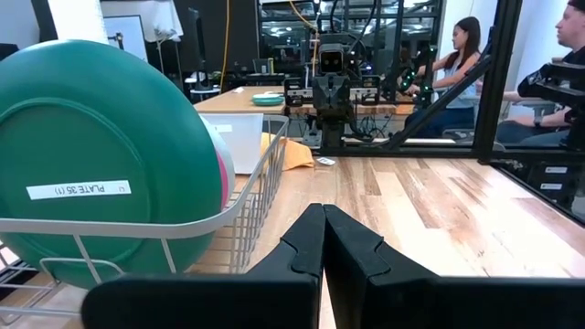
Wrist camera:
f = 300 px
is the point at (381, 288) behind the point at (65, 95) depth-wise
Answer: No
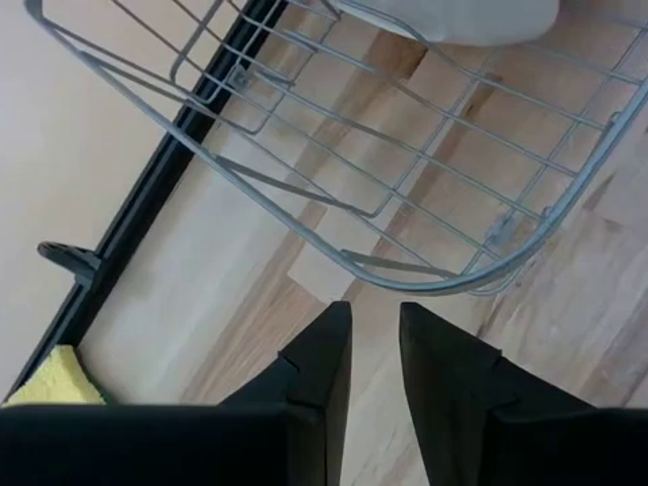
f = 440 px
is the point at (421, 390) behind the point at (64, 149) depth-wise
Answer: No
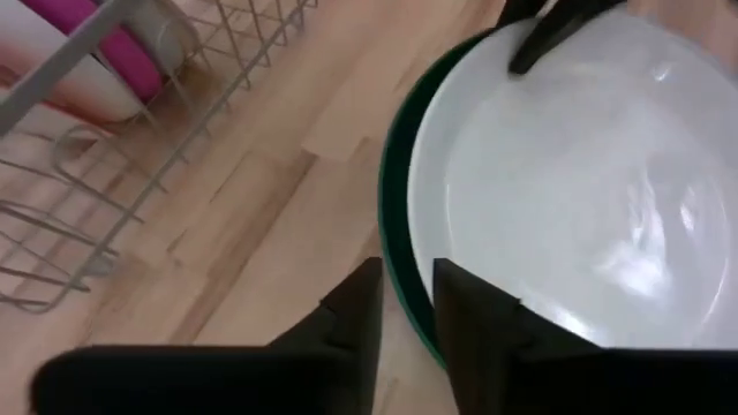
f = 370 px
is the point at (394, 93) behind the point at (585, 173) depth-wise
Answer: Yes
